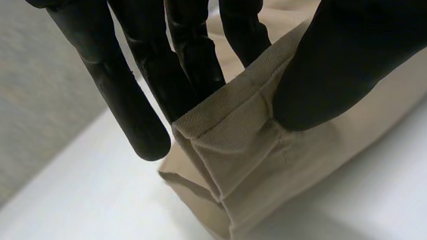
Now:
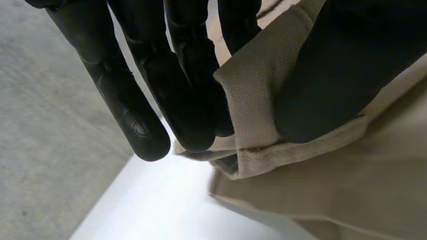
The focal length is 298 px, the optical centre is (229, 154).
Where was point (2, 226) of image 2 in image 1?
[50, 85]
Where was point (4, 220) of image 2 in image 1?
[52, 80]
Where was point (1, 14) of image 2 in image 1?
out of view
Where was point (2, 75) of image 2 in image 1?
out of view
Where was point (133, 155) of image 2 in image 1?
hidden
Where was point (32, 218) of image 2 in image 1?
[75, 85]
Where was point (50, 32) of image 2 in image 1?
out of view
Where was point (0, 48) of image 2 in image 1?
out of view
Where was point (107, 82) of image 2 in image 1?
on the gripper
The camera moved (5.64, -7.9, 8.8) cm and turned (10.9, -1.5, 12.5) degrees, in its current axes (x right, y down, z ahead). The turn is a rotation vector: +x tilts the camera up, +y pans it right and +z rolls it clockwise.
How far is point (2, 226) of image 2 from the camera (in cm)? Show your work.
In image 1: (50, 85)
Lens distortion: small
Corrected for the turn = (50, 85) rotated by (-10.9, 1.5, -12.5) degrees = (58, 181)
Parallax in x = 58 - 2 = 56 px
Pixels from centre = 58 - 229 = -171 px
Depth = (focal length · move right - pixels from centre · move ahead) / parallax = (298 · 5.64 - (-171) · 8.8) / 56 = (1680.72 - (-1504.8)) / 56 = 3185.52 / 56 = 56.9 cm
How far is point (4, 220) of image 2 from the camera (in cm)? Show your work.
In image 1: (52, 80)
Lens distortion: small
Corrected for the turn = (52, 80) rotated by (-10.9, 1.5, -12.5) degrees = (60, 176)
Parallax in x = 60 - 4 = 56 px
Pixels from centre = 60 - 229 = -169 px
Depth = (focal length · move right - pixels from centre · move ahead) / parallax = (298 · 5.64 - (-169) · 8.8) / 56 = (1680.72 - (-1487.2)) / 56 = 3167.92 / 56 = 56.6 cm
